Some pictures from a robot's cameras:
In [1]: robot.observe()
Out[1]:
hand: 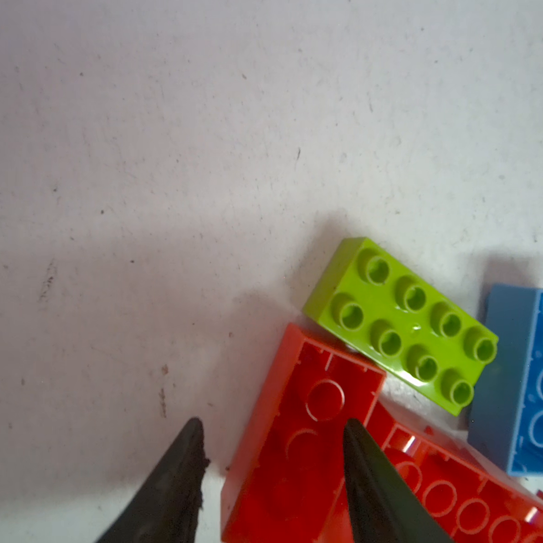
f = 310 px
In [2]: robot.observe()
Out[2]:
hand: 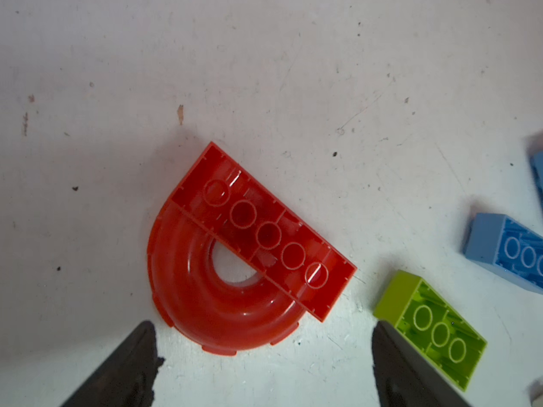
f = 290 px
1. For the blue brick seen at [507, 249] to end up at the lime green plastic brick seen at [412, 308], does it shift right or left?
left
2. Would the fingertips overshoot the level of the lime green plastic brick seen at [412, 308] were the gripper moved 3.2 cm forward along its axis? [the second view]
Nope.
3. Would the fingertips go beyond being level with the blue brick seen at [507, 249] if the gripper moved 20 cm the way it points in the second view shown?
Yep.
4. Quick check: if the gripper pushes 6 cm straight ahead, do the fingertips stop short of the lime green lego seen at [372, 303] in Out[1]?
Nope.
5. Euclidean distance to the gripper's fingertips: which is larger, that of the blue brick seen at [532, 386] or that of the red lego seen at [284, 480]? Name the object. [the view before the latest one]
blue brick
